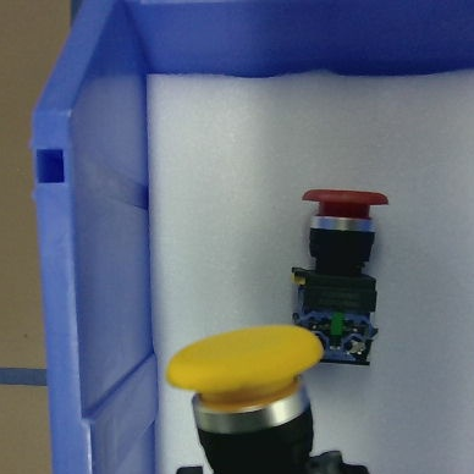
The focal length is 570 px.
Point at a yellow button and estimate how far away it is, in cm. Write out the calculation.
Position in the image: (238, 367)
Edge pixels: (166, 374), (320, 357)
Span in the image = √((320 - 166)² + (374 - 357)²) = 155 px
Actual span ≈ 4.1 cm
Distance from the camera = focal length × actual span / span in the image = 570 × 4.1 / 155 = 15.1 cm
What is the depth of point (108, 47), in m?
0.21
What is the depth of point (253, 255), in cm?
28.2
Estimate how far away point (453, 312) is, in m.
0.28
